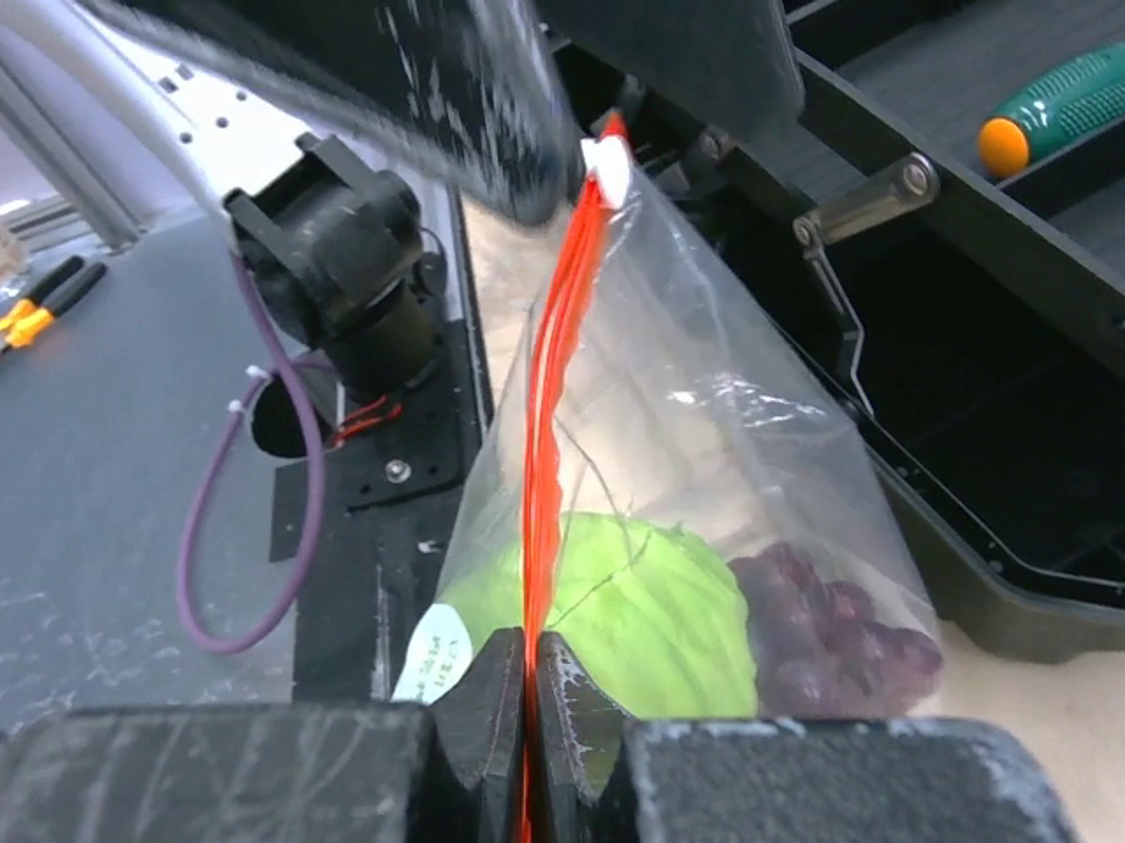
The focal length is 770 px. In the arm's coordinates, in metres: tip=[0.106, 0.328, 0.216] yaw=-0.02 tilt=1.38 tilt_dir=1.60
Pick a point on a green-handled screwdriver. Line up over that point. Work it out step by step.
Green-handled screwdriver: at (1111, 79)
Where the gripper would land: (530, 619)
Offset right in the picture ≈ 0.156 m
Offset up in the picture ≈ 0.129 m
Picture right, in the arm's axes = (cos(yaw), sin(yaw)) = (cos(-0.02), sin(-0.02)) = (1.000, -0.020)
Picture up, in the arm's axes = (-sin(yaw), cos(yaw)) = (0.020, 1.000)
Move = offset right × picture right + offset up × picture up = 0.156 × (1.000, -0.020) + 0.129 × (0.020, 1.000) = (0.159, 0.126) m
Target = tip + move = (0.106, 0.328) + (0.159, 0.126) = (0.265, 0.454) m
Length of the move = √(0.159² + 0.126²) = 0.203 m
Lined up before the move (within 0.02 m)? 0.203 ≥ 0.02, so no
